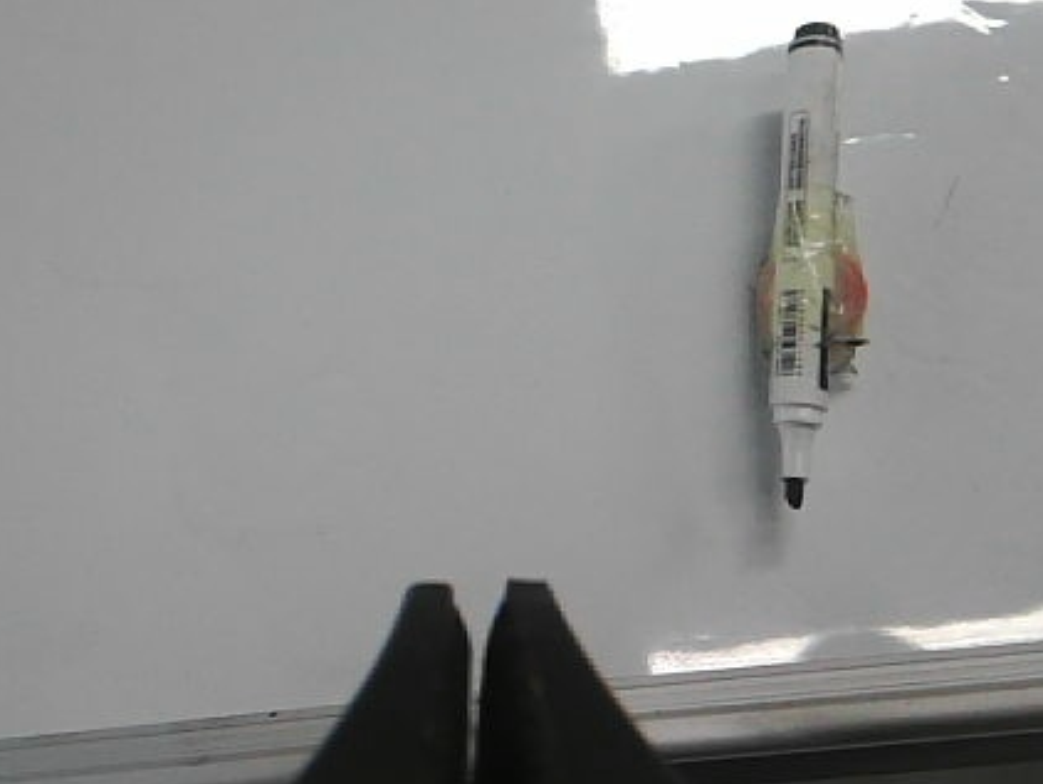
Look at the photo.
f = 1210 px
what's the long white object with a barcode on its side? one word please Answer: marker
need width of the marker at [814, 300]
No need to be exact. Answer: Looks like 16 mm.
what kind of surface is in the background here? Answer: it's a shiny whiteboard with a metal-looking frame along the bottom.
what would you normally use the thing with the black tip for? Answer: writing or drawing
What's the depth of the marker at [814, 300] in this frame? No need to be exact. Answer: Around 325 mm.
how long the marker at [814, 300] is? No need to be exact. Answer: Around 136 mm, longest side.
